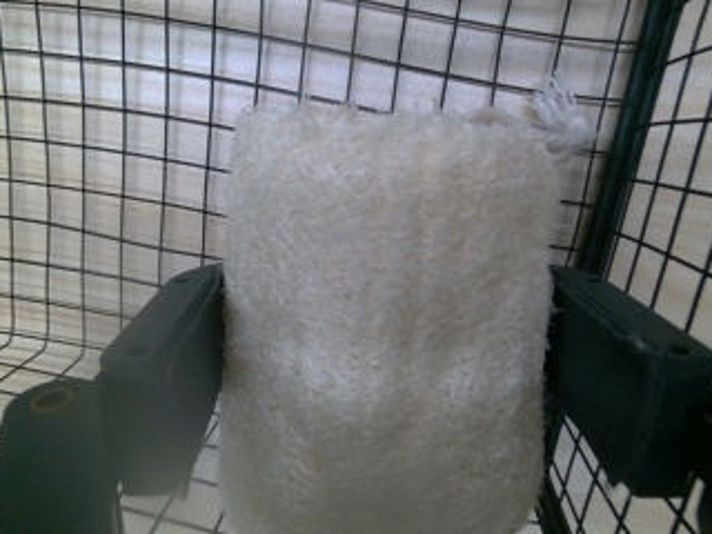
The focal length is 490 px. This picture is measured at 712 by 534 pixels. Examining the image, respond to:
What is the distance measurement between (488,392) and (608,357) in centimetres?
1.9

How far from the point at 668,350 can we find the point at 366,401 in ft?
0.144

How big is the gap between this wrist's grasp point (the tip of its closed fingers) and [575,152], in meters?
0.064

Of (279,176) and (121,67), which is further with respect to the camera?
(121,67)

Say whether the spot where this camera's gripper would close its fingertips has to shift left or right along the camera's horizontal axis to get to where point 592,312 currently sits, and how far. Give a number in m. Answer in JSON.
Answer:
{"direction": "right", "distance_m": 0.035}

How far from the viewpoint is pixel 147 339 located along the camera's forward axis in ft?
0.231

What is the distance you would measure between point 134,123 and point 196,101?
21mm

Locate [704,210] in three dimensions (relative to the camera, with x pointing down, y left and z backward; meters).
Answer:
(-0.015, -0.089, -0.126)

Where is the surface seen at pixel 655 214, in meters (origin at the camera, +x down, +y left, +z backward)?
(-0.014, -0.078, -0.129)

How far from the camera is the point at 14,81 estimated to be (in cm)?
14.0

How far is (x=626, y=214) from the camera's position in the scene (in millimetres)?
129

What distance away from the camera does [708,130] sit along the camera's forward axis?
0.121m

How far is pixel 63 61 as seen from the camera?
0.137 metres

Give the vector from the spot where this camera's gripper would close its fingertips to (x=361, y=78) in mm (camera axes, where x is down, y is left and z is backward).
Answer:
(-56, 3, -16)

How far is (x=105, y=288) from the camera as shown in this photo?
153 millimetres

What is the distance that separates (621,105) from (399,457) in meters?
0.102

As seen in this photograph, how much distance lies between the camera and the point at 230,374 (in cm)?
8.9

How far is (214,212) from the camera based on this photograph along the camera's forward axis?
142mm

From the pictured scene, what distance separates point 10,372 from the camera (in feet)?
0.542

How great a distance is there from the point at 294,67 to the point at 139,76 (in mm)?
46

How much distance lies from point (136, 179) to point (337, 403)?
0.102 meters

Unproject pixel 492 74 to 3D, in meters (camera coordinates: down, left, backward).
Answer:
(-0.049, -0.035, -0.124)

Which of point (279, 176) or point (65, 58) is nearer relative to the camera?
point (279, 176)

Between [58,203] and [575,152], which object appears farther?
[58,203]

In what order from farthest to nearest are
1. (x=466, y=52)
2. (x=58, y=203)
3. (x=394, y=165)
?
(x=58, y=203)
(x=466, y=52)
(x=394, y=165)

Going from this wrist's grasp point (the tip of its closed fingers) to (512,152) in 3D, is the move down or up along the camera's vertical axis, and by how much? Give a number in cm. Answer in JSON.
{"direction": "up", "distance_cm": 2.4}

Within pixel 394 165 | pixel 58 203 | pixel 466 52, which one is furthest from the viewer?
pixel 58 203
